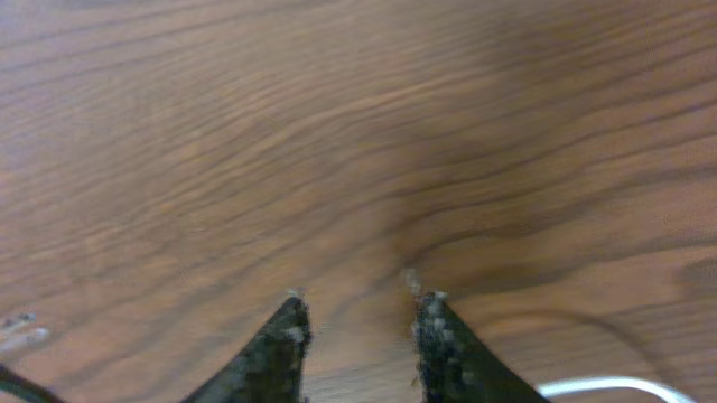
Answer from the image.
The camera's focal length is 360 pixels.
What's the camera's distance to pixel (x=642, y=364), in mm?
About 138 mm.
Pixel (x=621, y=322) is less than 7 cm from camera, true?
No.
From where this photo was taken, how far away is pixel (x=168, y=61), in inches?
About 8.7 in.
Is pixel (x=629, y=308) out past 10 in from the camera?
No.
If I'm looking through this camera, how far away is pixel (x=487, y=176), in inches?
About 6.6 in.
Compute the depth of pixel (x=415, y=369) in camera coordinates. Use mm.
About 151 mm.
